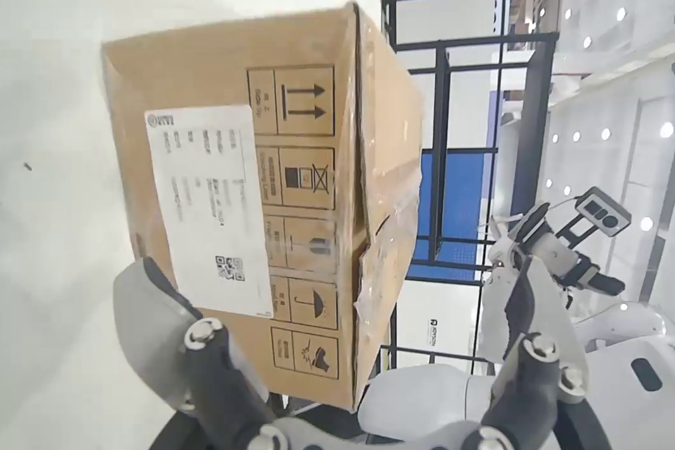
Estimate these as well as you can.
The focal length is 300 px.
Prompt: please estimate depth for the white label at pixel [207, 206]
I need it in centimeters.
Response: 18.7cm

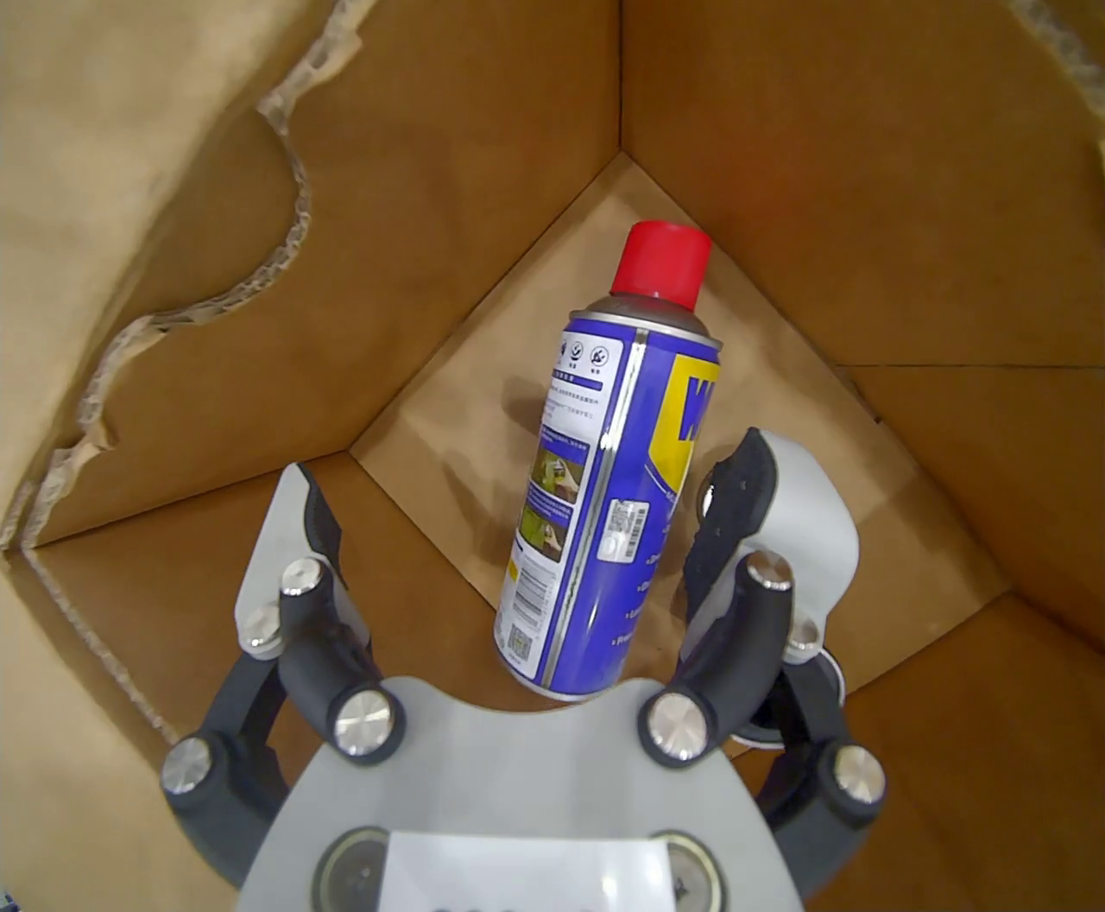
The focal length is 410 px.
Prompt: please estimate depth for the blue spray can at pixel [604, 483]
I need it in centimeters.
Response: 15.0cm

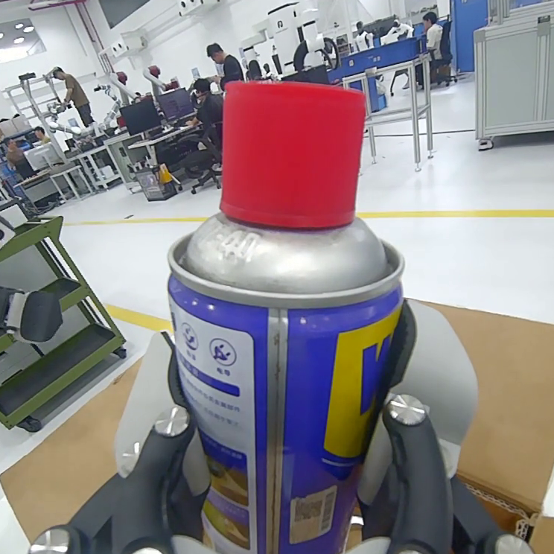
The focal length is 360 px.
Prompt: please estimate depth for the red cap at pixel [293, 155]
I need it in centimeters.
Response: 7.3cm

